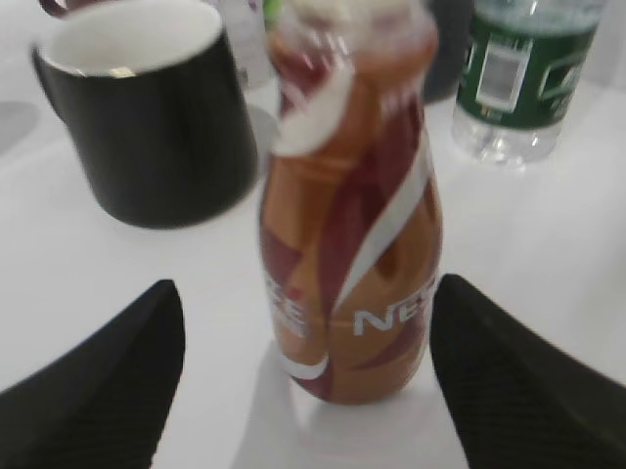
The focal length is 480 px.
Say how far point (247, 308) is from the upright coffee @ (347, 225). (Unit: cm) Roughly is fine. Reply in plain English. Looks like 10 centimeters.
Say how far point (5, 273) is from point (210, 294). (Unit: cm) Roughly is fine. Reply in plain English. Looks like 10 centimeters.
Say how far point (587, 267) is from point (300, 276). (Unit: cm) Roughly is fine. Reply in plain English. Looks like 15 centimeters.
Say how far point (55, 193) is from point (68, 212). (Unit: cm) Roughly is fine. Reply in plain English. Looks like 2 centimeters.
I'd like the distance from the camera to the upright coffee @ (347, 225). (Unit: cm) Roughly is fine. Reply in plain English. About 11 centimeters from the camera.
